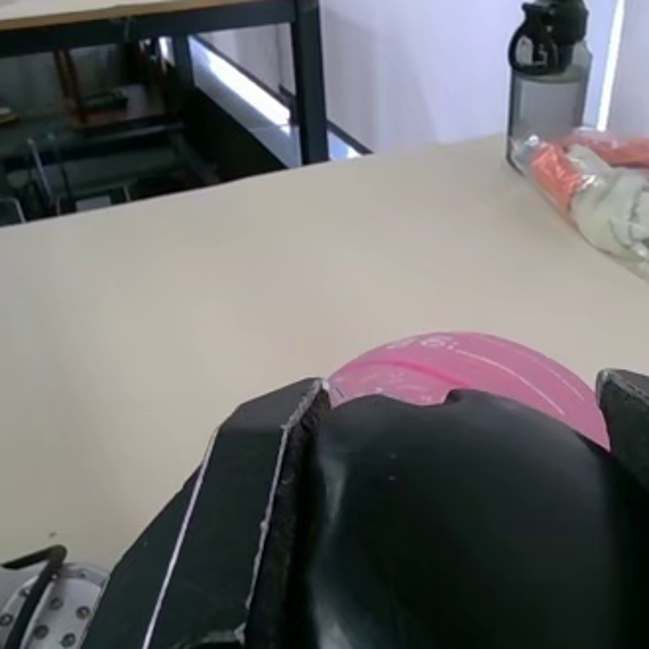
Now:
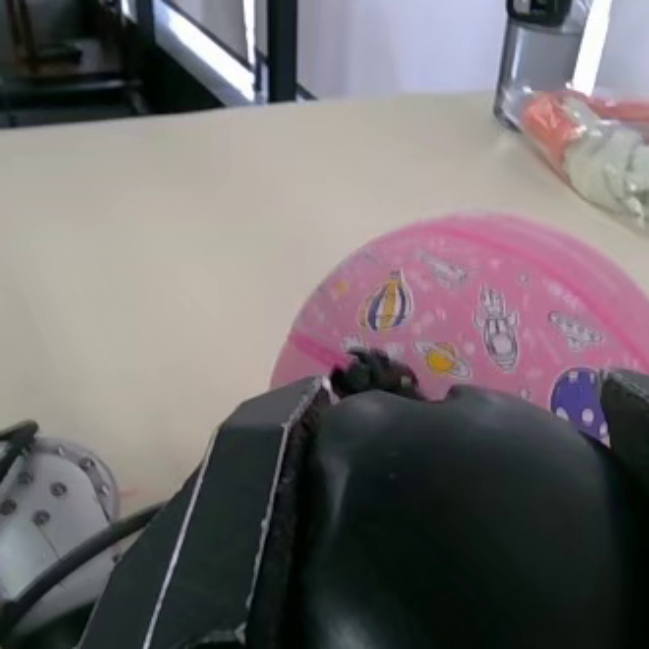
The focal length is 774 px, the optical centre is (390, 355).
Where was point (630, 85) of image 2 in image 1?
[640, 122]
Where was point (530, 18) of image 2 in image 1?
[532, 70]
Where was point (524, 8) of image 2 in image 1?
[526, 60]
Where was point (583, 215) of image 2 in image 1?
[591, 264]
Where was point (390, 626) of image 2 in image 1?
on the gripper
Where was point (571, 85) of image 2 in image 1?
[580, 128]
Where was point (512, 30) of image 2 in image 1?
[516, 81]
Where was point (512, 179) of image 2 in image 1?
[522, 231]
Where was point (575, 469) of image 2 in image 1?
on the gripper
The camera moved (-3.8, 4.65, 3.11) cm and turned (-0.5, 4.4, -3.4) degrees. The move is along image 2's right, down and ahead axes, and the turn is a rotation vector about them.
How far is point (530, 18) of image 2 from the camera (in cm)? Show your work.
Same point in image 1: (532, 70)
Lens distortion: small
Corrected for the turn = (532, 70) rotated by (0.5, -4.4, 3.4) degrees = (488, 73)
Shift in y = 73 − 18 = 55 px
Pixels from centre = 73 − 355 = -282 px
Depth = (focal length × move down − pixels from centre × move ahead) ÷ shift = (774 × 4.65 − (-282) × 3.11) ÷ 55 = (3599.1 − (-877.02)) ÷ 55 = 4476.12 ÷ 55 = 81.4 cm
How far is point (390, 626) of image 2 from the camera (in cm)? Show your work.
Same point in image 1: it moves with the camera, so can't triangulate
Estimated depth ≈ 6.3 cm
